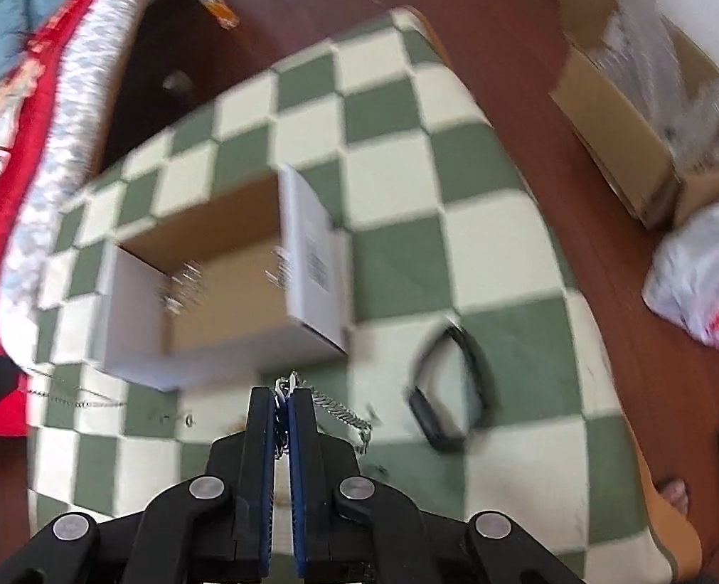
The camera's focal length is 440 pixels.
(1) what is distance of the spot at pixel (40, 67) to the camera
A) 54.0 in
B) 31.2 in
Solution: B
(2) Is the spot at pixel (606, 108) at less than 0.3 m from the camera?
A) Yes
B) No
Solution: B
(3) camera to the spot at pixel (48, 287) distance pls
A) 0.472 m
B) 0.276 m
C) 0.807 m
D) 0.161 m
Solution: A
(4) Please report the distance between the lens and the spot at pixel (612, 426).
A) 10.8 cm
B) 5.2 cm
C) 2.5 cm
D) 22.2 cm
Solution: D
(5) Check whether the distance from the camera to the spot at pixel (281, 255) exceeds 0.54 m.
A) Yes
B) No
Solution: B
